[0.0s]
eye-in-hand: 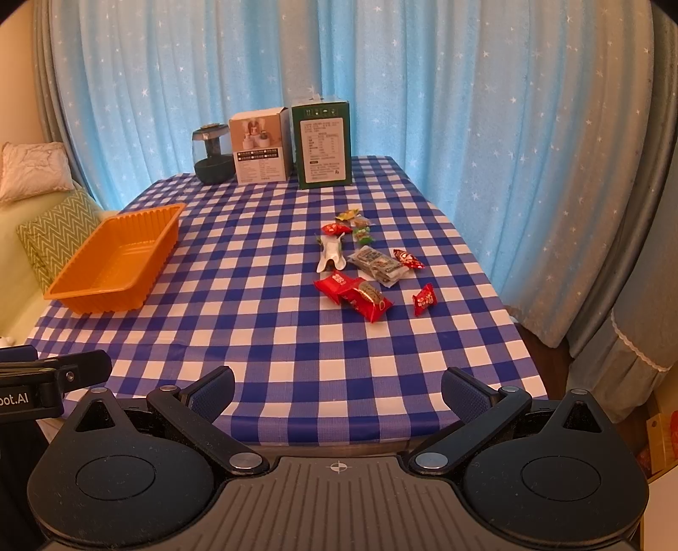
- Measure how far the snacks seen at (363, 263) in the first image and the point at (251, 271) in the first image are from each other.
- roughly 17.7 centimetres
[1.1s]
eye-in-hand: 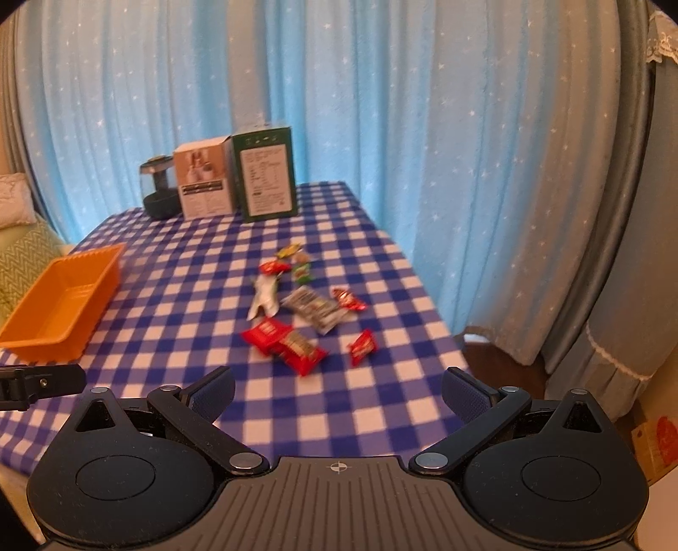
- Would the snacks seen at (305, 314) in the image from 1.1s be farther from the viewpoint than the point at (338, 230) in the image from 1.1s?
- no
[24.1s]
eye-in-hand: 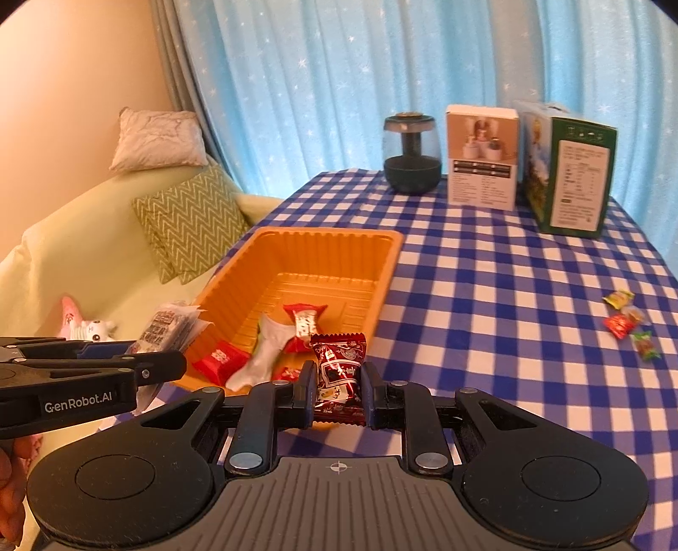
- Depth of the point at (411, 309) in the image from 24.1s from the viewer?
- roughly 37.9 centimetres
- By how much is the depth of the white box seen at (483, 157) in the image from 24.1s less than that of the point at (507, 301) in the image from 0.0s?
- 79.6 centimetres
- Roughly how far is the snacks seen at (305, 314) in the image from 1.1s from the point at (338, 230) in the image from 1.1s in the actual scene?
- roughly 27.0 centimetres
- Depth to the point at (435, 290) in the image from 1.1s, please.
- roughly 113.8 centimetres
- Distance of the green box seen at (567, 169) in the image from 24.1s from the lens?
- roughly 37.1 centimetres
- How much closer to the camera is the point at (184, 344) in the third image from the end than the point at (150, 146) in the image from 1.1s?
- 55.2 centimetres
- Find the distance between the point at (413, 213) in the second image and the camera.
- roughly 100.3 centimetres
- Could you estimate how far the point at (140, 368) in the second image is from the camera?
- roughly 35.1 centimetres
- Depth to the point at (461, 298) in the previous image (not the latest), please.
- roughly 117.9 centimetres
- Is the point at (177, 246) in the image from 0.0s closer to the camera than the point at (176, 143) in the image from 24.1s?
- yes
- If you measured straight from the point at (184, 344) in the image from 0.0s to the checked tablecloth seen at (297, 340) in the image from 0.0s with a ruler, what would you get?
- roughly 15.1 centimetres
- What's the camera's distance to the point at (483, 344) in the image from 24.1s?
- roughly 31.8 centimetres
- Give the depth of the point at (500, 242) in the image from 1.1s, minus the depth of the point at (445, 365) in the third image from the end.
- 71.3 centimetres
